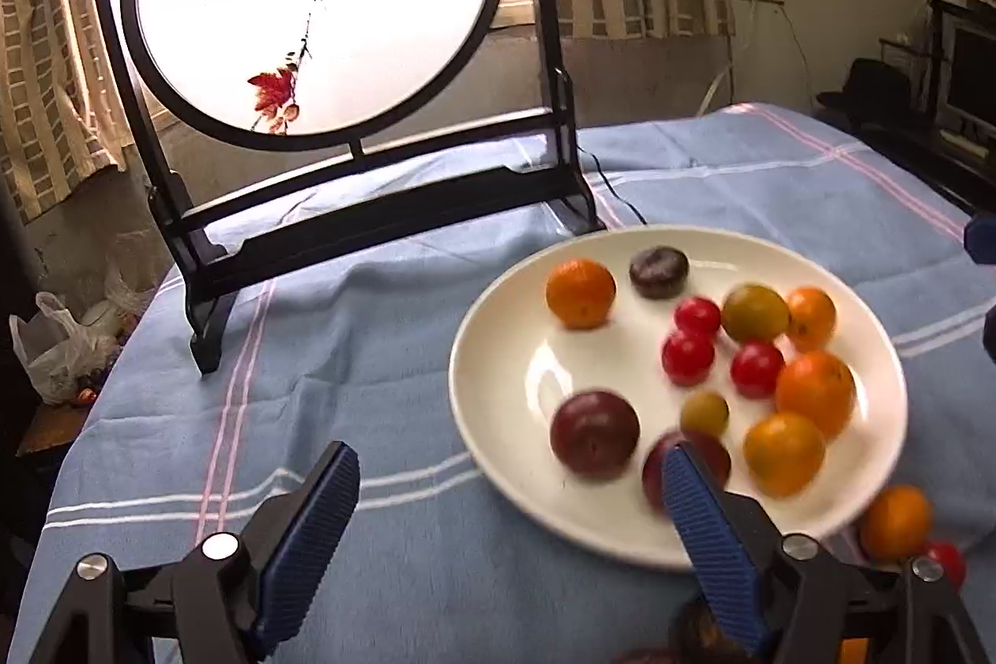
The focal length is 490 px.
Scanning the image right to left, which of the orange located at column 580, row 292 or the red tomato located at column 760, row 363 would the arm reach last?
The orange.
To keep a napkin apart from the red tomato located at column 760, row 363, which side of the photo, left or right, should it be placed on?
Left.
